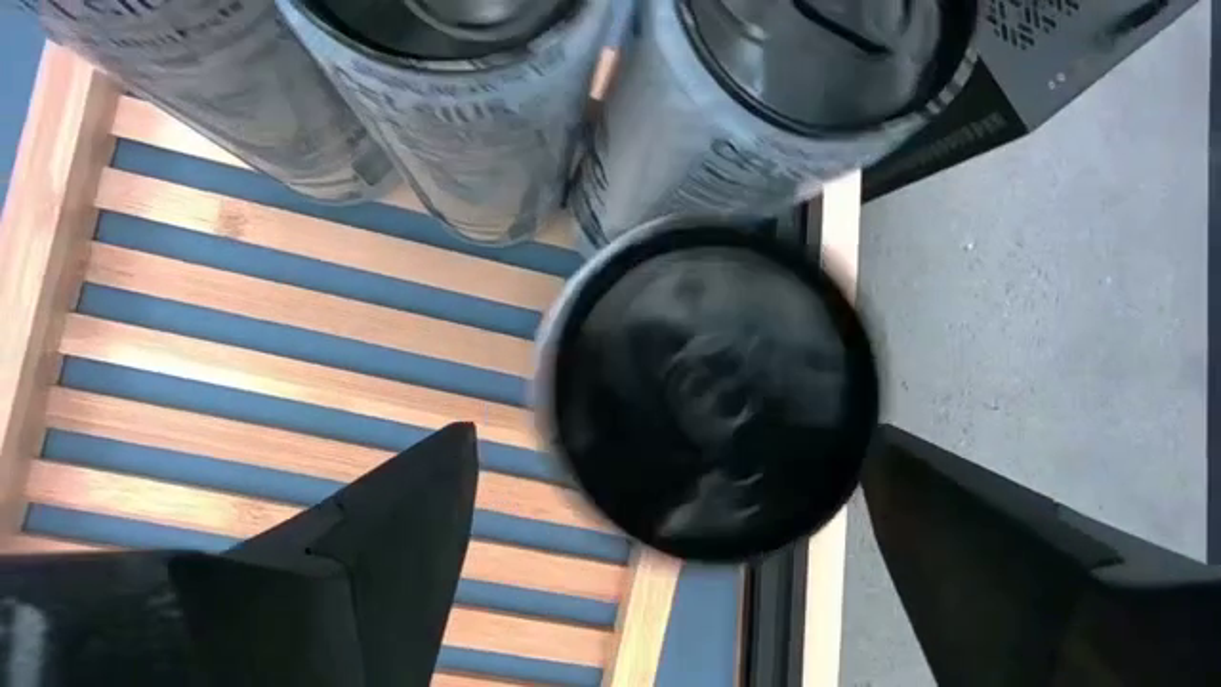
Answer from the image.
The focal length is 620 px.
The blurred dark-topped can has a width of 2 in.
